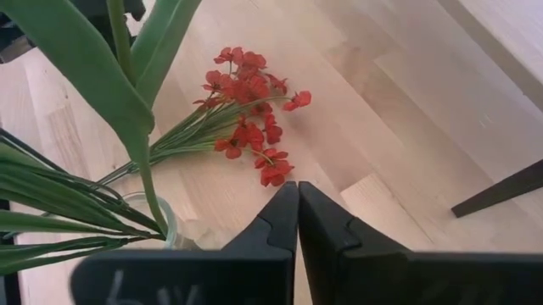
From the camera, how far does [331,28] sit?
389 millimetres

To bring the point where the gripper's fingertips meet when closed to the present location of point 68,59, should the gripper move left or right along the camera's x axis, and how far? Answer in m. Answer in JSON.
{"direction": "left", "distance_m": 0.074}

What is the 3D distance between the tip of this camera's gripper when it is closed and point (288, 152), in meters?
0.187

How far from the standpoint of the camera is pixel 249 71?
327 mm

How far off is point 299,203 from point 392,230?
21.6 cm

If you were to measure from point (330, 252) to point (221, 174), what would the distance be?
25.2 centimetres

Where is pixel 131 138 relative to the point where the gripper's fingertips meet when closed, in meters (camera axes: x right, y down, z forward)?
(-0.069, -0.024, 0.006)

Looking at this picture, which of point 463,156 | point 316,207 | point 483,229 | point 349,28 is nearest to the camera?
point 316,207

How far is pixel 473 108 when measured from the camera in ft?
1.032

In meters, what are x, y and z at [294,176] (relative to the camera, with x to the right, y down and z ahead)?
(0.027, 0.028, 0.300)

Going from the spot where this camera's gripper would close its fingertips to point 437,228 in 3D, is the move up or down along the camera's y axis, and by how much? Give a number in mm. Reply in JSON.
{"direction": "down", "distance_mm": 57}

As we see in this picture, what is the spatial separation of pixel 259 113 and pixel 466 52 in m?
0.277

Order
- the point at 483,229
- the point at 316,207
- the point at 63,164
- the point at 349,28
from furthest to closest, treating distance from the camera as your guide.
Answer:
the point at 349,28 > the point at 63,164 > the point at 483,229 > the point at 316,207

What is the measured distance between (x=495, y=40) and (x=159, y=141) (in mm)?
444

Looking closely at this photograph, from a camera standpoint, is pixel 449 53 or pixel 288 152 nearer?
pixel 288 152

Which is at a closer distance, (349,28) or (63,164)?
(63,164)

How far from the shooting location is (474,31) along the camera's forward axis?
0.360 m

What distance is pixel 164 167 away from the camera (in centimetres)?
31.9

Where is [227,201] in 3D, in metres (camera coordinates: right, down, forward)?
(-0.046, 0.054, 0.295)

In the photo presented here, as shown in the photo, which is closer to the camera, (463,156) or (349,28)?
(463,156)

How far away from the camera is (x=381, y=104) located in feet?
1.077

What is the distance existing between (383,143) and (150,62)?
266 millimetres

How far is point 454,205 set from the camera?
0.271 meters

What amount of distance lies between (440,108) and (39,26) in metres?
0.358

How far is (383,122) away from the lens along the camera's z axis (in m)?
0.318

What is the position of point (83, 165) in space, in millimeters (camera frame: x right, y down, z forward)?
(-226, 18, 331)

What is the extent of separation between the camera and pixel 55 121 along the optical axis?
1.194 ft
